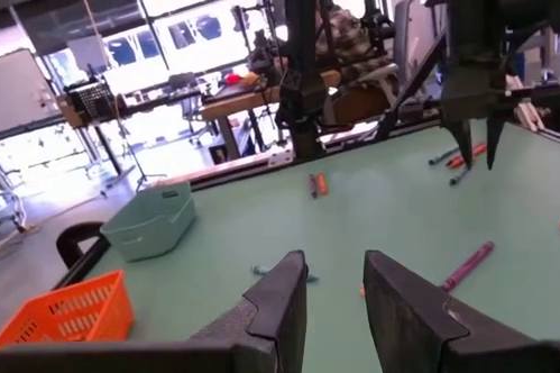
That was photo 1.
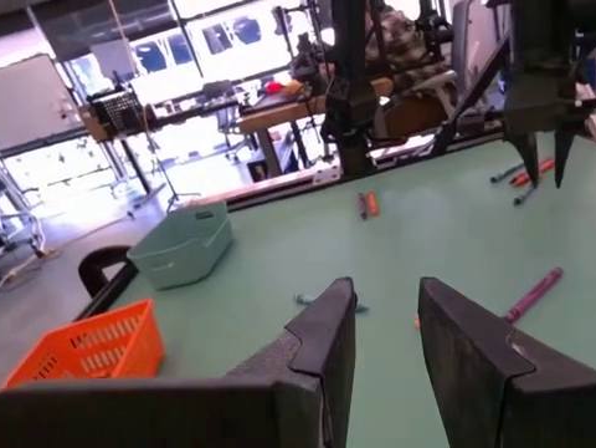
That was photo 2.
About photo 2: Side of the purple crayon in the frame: right.
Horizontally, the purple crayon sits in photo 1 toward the right.
